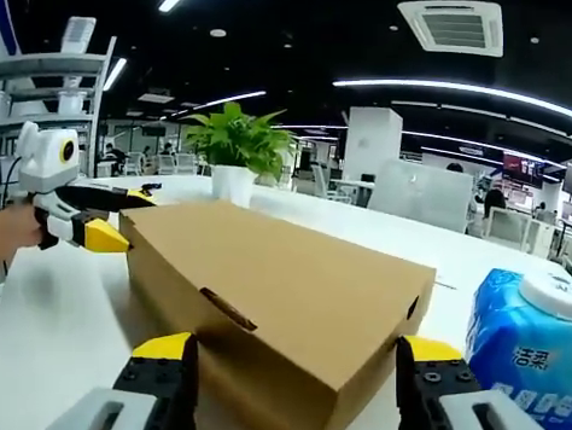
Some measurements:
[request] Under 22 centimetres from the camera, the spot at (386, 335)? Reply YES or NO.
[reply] YES
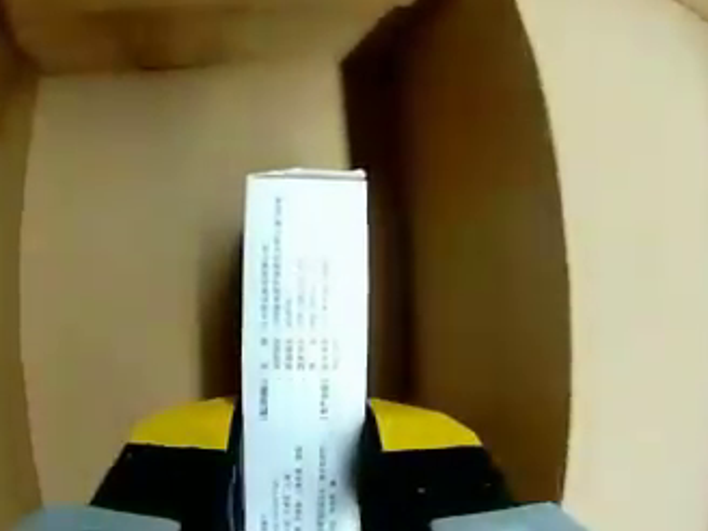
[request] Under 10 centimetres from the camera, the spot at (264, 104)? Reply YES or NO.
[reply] NO
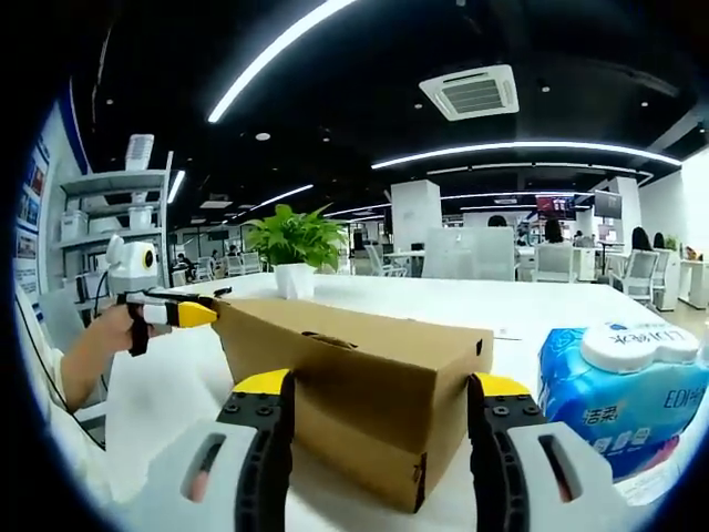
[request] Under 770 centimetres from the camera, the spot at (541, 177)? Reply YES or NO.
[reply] YES
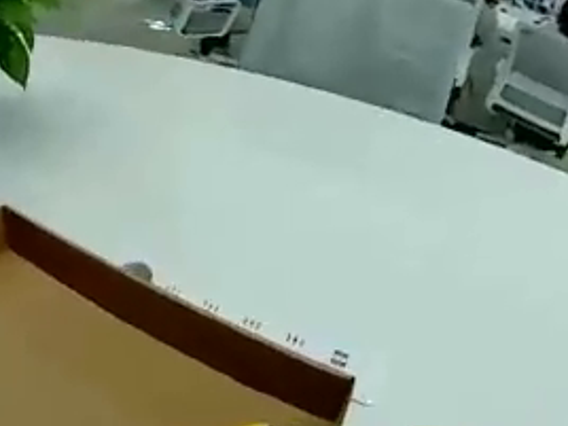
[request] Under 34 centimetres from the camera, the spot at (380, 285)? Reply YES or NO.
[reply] NO
